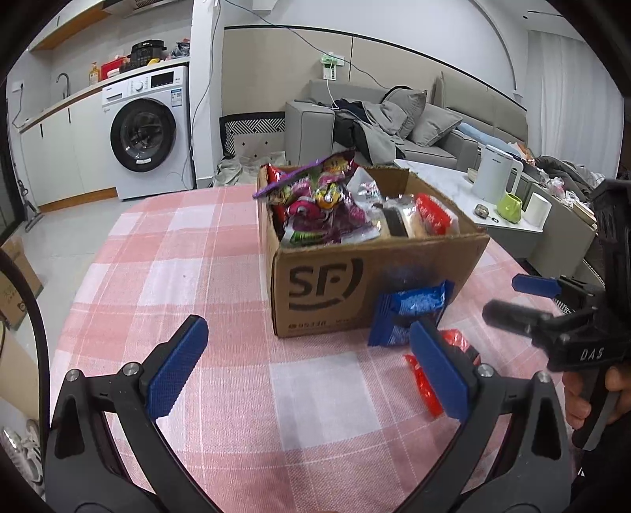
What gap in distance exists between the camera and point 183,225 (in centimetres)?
46.7

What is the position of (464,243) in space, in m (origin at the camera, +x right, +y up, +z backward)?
(0.182, 0.005, -0.242)

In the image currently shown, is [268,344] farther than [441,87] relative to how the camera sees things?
No

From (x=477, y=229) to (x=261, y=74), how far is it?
276.3 centimetres

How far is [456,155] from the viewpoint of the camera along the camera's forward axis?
207.4 cm

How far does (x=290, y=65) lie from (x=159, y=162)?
5.673 feet

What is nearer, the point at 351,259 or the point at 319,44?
the point at 351,259

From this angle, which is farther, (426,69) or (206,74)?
(426,69)

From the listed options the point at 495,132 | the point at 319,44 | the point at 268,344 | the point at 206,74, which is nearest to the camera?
the point at 268,344

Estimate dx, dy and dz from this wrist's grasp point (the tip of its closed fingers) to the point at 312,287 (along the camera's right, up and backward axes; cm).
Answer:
(0.3, -0.4, -10.0)

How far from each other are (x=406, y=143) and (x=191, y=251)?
2.396m

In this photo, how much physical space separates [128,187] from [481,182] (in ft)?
9.526

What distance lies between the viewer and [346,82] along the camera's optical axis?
2.329 metres

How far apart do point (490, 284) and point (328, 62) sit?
2.805 m

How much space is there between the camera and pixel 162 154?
174.1 centimetres

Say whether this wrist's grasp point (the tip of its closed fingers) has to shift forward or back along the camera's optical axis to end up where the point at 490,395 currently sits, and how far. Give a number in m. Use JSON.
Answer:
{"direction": "back", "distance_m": 0.083}

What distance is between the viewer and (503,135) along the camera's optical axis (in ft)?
8.915

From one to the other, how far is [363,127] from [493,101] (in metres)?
2.801

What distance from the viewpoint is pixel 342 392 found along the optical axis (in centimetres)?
23.0

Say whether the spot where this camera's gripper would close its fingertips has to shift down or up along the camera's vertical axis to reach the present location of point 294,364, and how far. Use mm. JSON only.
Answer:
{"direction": "down", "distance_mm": 100}

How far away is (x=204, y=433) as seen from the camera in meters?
0.176

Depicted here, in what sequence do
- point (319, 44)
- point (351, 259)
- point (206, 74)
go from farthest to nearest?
point (319, 44) > point (206, 74) > point (351, 259)

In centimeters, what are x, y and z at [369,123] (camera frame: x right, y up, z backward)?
(57.2, 116.8, -202.8)

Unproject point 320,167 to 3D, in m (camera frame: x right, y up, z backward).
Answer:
(0.012, 0.087, -0.254)

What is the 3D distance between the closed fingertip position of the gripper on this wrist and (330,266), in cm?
9.0

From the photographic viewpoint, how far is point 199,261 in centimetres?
38.4

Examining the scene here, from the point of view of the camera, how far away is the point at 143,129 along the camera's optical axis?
1.625 meters
